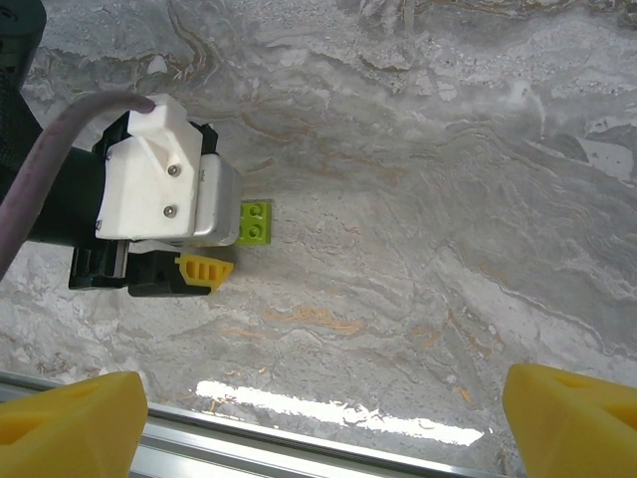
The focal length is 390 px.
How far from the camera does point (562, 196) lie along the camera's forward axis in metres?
0.245

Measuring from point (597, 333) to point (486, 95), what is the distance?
6.62 inches

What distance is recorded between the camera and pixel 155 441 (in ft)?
1.012

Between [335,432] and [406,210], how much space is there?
0.531ft

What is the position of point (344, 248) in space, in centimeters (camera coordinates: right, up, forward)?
(1.8, -0.7, 28.2)

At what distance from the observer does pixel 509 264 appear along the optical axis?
250 mm

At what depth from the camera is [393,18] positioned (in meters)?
0.293

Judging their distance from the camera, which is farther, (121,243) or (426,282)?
(426,282)

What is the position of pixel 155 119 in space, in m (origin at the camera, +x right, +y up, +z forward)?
(-0.071, 0.052, 0.167)

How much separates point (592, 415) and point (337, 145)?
0.251m

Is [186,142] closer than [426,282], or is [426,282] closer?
[186,142]

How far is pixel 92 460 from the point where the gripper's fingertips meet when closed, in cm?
4.9

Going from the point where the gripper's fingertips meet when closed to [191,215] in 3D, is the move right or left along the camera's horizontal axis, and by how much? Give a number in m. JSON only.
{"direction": "left", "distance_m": 0.060}

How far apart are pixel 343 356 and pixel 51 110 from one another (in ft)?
1.219

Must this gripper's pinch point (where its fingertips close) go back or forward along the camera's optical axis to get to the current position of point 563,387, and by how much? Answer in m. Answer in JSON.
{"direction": "back", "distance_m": 0.018}

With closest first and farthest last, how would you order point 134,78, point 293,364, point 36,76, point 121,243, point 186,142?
point 186,142
point 121,243
point 293,364
point 134,78
point 36,76

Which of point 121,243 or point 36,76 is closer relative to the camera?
point 121,243

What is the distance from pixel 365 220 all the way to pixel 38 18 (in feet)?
0.676

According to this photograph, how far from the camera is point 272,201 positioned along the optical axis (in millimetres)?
303

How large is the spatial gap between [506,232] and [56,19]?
0.475m

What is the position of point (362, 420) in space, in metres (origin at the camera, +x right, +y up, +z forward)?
(0.029, -0.124, 0.264)

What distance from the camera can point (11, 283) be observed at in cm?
37.1

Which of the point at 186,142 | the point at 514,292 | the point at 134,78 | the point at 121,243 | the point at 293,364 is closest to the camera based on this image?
the point at 186,142

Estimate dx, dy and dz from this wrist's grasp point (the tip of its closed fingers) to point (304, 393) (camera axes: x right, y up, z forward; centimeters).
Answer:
(-1.2, -7.5, 18.4)

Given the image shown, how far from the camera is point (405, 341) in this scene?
0.860 ft

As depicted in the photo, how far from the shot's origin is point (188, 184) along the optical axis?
7.04 inches

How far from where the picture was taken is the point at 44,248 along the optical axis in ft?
1.194
